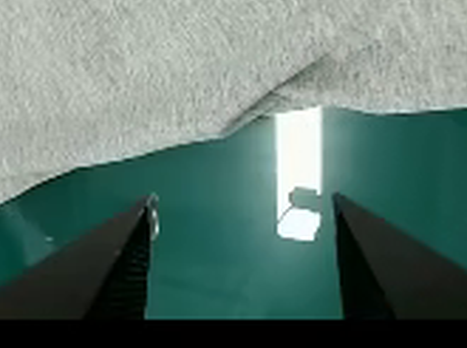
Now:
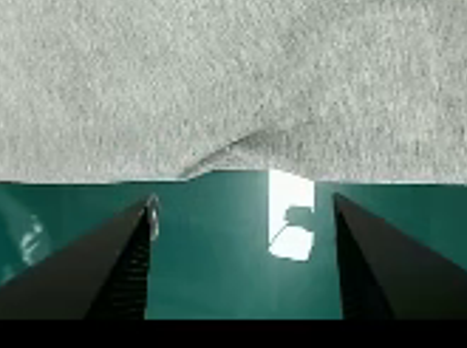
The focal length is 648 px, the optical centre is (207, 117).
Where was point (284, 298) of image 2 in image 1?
[292, 280]
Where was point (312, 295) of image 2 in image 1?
[321, 276]
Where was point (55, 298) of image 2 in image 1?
on the gripper
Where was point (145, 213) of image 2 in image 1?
on the gripper
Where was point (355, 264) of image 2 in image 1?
on the gripper
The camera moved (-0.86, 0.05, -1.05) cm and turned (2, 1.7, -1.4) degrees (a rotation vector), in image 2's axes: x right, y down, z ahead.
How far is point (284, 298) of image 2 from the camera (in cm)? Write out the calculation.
In image 1: (292, 280)
Lens distortion: small
Without the rotation = (292, 280) rotated by (-2, -1.7, 1.4) degrees = (269, 305)
Shift in x = 269 − 284 = -15 px
Pixels from centre = 269 − 207 = 62 px
Depth = (focal length × move right − pixels from centre × move ahead) ÷ shift = (648 × (-0.86) − 62 × (-1.05)) ÷ (-15) = (-557.28 − (-65.1)) ÷ (-15) = -492.18 ÷ (-15) = 32.8 cm
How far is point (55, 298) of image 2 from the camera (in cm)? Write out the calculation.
In image 1: it moves with the camera, so can't triangulate
Estimated depth ≈ 10.9 cm
